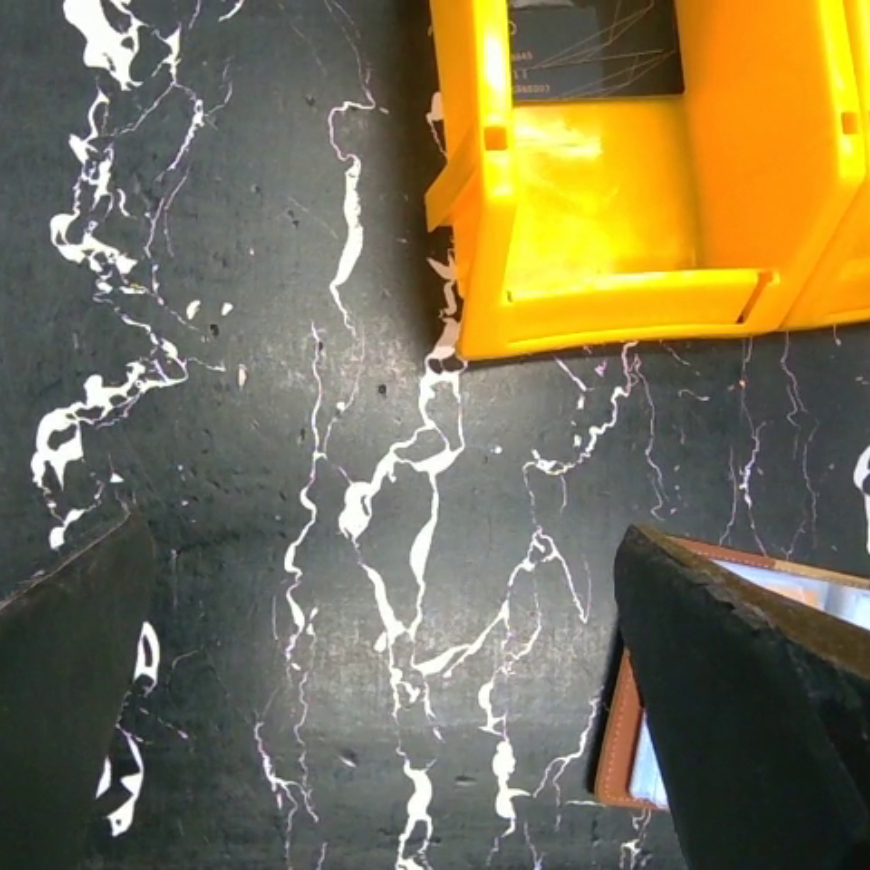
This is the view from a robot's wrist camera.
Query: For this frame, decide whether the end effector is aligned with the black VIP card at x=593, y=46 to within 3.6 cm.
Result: no
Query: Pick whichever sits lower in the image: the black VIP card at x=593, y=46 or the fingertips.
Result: In the image, the fingertips appear lower than the black VIP card at x=593, y=46.
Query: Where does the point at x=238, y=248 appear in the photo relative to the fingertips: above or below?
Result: The point at x=238, y=248 appears above the fingertips in the photo.
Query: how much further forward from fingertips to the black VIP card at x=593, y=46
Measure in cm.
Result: About 23.0 cm along the axis.
